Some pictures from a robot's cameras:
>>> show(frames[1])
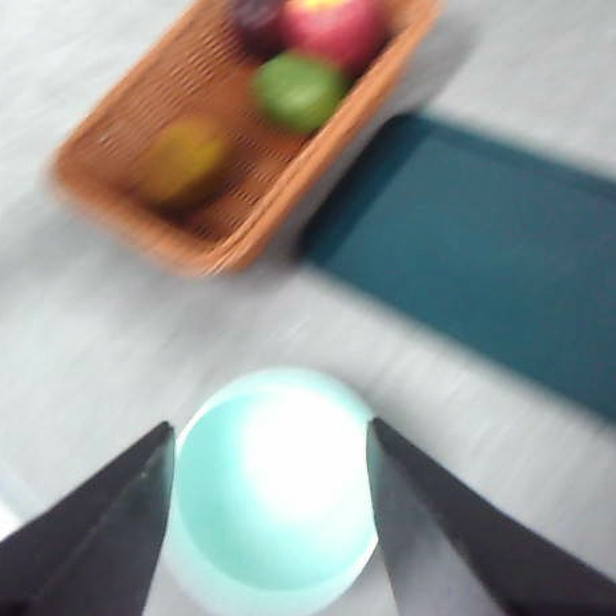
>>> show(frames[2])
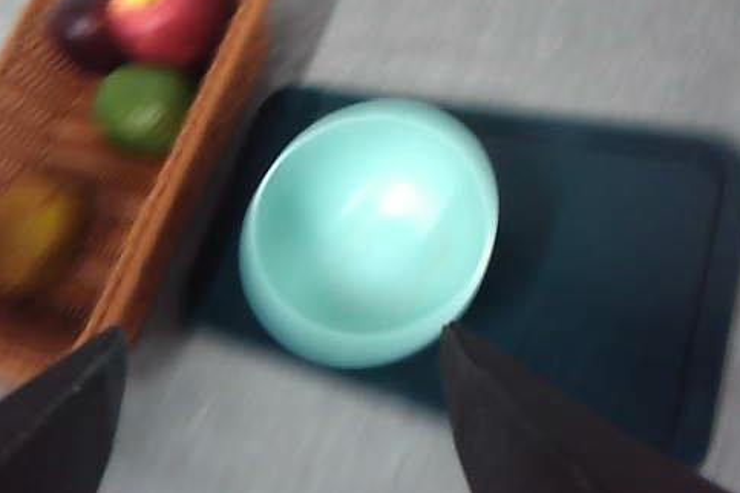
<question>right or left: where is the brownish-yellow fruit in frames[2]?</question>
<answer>left</answer>
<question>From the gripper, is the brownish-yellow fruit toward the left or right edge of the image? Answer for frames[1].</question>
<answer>left</answer>
